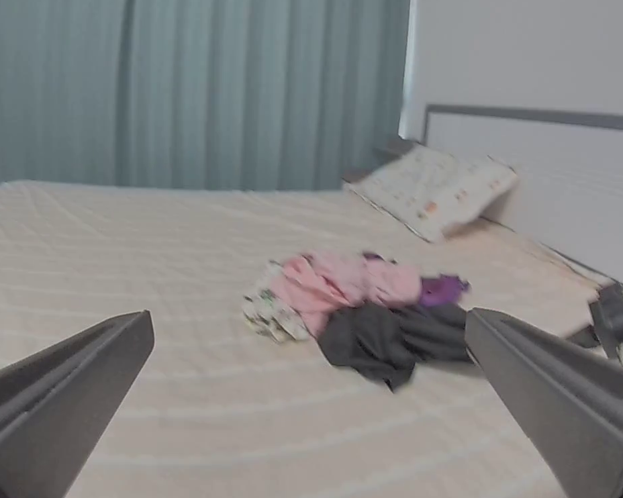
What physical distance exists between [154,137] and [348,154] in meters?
1.106

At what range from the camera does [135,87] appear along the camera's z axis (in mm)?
1557

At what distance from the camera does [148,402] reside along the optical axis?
476 mm

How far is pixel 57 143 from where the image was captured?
157.6 centimetres

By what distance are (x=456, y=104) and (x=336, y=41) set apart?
77.1 centimetres

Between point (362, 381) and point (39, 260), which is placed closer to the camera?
point (362, 381)

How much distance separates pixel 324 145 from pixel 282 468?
68.38 inches

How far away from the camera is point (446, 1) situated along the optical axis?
1.349m

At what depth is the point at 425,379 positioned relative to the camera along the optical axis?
567 mm

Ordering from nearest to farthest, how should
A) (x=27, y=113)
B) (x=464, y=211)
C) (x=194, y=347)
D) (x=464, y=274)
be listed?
(x=194, y=347) < (x=464, y=274) < (x=464, y=211) < (x=27, y=113)

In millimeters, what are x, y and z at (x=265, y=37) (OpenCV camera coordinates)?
(-247, -1098, 1591)

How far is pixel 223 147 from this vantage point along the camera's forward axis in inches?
70.46

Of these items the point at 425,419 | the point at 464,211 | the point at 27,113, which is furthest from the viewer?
the point at 27,113

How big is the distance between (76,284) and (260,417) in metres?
0.516

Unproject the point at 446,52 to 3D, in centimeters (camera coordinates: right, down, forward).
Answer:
(66.8, -90.6, 142.5)

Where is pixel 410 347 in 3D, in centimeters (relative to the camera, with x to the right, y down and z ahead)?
(16.9, 17.5, 61.0)

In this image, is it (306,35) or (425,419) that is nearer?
(425,419)

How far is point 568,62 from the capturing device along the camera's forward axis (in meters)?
0.812

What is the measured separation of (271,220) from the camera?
123.5cm

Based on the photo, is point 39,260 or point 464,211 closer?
point 39,260

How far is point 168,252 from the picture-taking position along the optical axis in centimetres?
91.9

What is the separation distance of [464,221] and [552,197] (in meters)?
0.290

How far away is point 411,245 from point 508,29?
90.0cm
